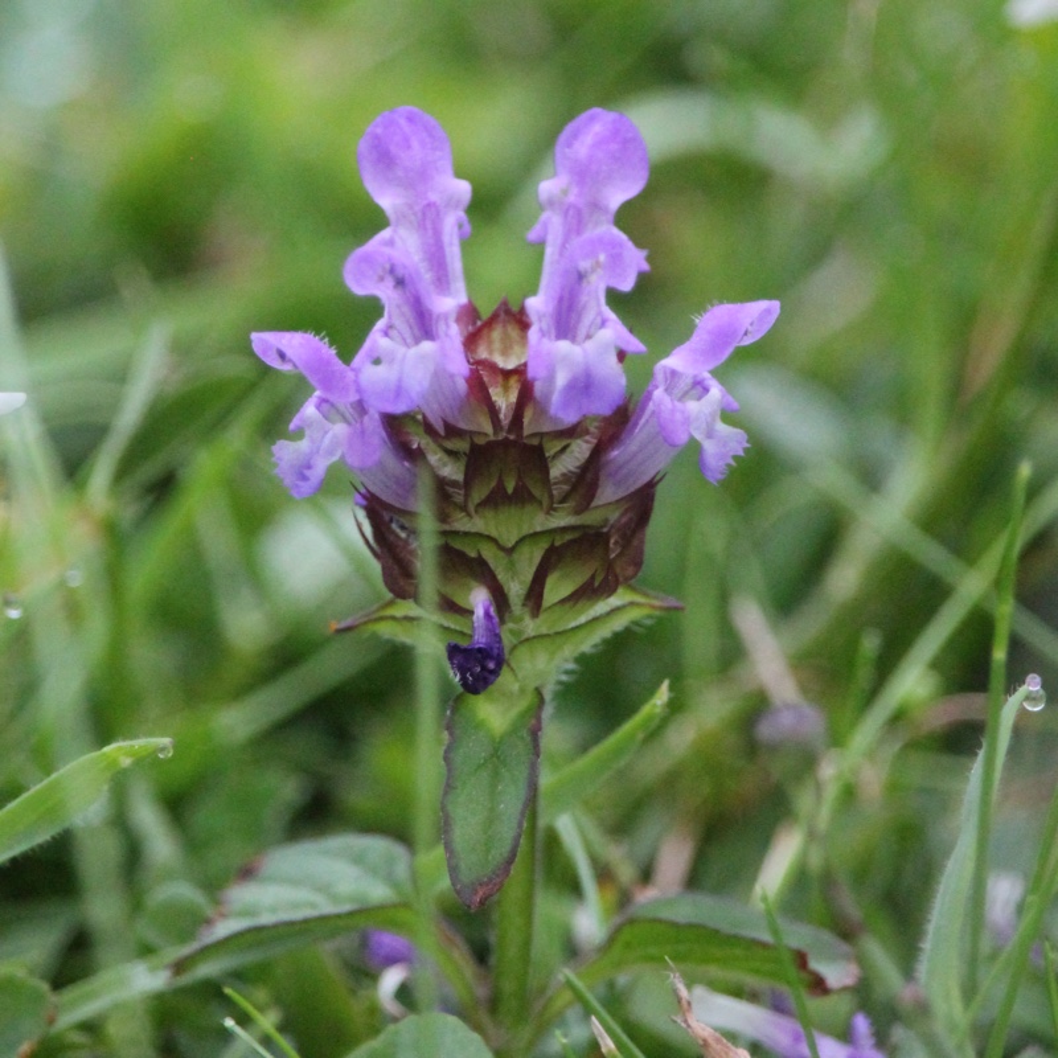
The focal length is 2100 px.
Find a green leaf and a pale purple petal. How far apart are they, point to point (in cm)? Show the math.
Green leaf: at (960, 894), depth ≈ 10.7 cm
Pale purple petal: at (685, 405), depth ≈ 10.8 cm
Difference across the image ≈ 2.9 cm
Depth difference = 10.8 - 10.7 = 0.1 cm
Distance = sqrt(difference across the image^2 + depth difference^2) = sqrt(2.9^2 + 0.1^2) = 2.9 cm
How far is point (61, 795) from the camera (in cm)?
10.9
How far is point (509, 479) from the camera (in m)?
0.108
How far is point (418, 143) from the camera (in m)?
0.112
